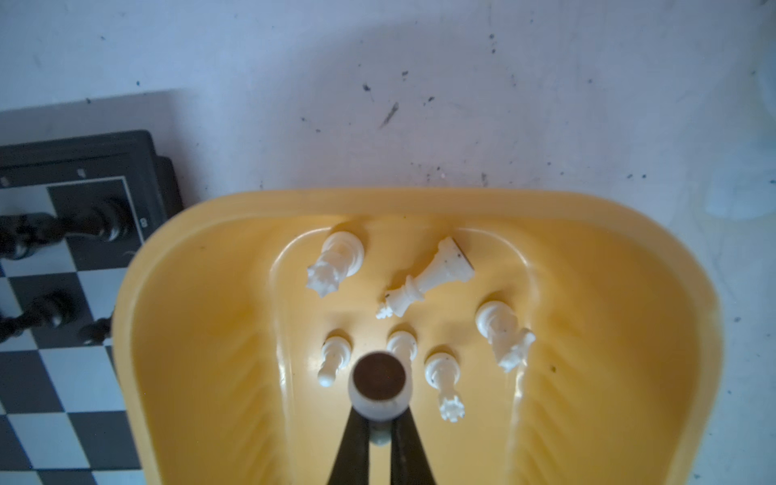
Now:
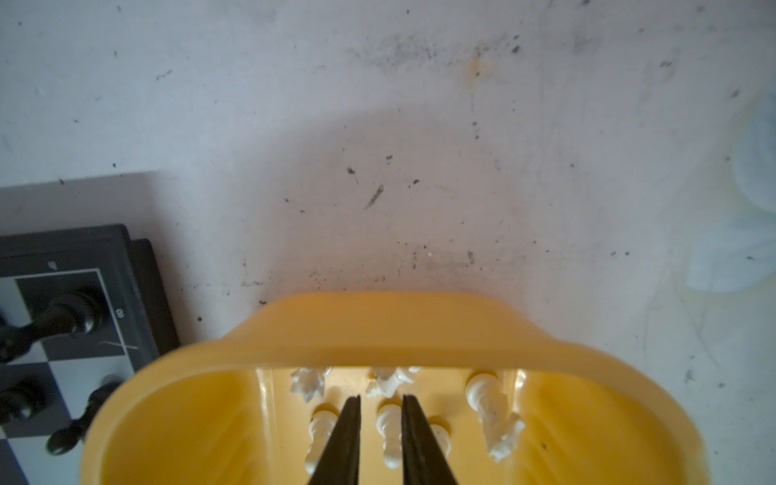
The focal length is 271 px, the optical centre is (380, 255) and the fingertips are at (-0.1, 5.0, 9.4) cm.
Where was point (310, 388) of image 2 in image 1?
[325, 279]
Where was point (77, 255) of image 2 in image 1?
[104, 162]
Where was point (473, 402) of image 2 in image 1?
[482, 327]
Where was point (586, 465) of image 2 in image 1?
[596, 374]
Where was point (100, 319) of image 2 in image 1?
[125, 228]
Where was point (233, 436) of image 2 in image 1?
[249, 353]
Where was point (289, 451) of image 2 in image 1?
[301, 378]
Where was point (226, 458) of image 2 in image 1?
[242, 372]
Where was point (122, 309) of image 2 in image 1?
[146, 218]
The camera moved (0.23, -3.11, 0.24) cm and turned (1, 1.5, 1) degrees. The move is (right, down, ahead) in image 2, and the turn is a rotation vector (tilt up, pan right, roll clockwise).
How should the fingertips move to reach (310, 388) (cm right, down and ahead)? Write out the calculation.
In image 1: (325, 279)
Lens distortion: small, but non-square pixels can throw off triangulation
Depth ≈ 8.8 cm
Right of the camera ≈ -2.3 cm
Down from the camera ≈ 4.0 cm
Offset = (right, down, depth) - fingertips = (-2.3, 4.0, 8.8) - (-0.1, 5.0, 9.4) = (-2.2, -1.0, -0.6) cm
Is that point where the fingertips would close? maybe
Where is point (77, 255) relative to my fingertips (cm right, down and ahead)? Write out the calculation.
In image 1: (104, 162)
Lens distortion: small
With the camera's turn undone = (104, 162) rotated by (-1, -1.5, -1) degrees = (89, 170)
Parallax in y = 170 - 255 = -85 px
Pixels from centre = 170 - 255 = -85 px
Depth = (focal length · move down - pixels from centre · move ahead) / parallax = (271 · (-3.11) - (-85) · 0.24) / (-85) = (-842.81 - (-20.4)) / (-85) = -822.41 / (-85) = 9.7 cm
Right of the camera = (x - centre x) · depth / focal length = (77 - 380) · 9.7 / 271 = -10.8 cm
Down from the camera = (y - centre y) · depth / focal length = (255 - 255) · 9.7 / 271 = 0.0 cm
Offset = (right, down, depth) - fingertips = (-10.8, 0.0, 9.7) - (-0.1, 5.0, 9.4) = (-10.7, -5.0, 0.3) cm
Is that point where the fingertips would close? no
